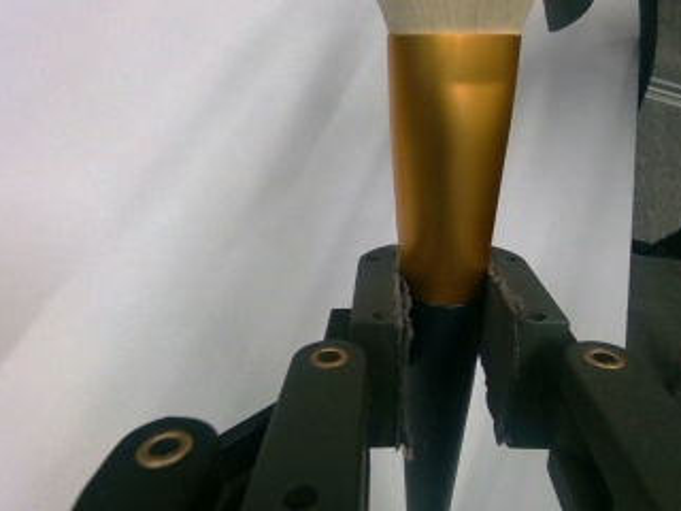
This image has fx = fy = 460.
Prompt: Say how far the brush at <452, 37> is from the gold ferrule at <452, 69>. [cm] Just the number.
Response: 0.5

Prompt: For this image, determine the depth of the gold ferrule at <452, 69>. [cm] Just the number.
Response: 7.4

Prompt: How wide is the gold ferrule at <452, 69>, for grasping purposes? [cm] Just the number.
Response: 2.0

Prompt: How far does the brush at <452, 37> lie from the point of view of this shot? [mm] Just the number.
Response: 72

